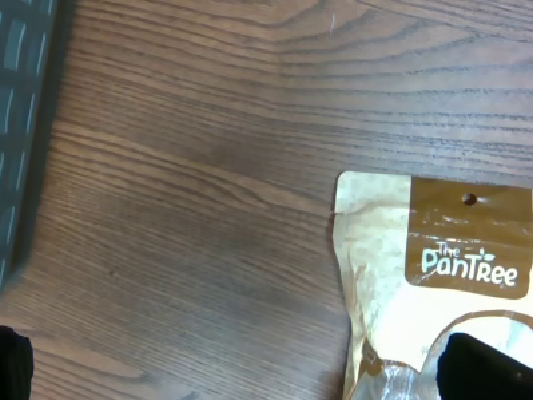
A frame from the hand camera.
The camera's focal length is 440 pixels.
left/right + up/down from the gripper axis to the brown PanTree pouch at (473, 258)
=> right by 13.9cm, then down by 6.7cm
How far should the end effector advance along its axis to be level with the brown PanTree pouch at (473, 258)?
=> 13.6cm
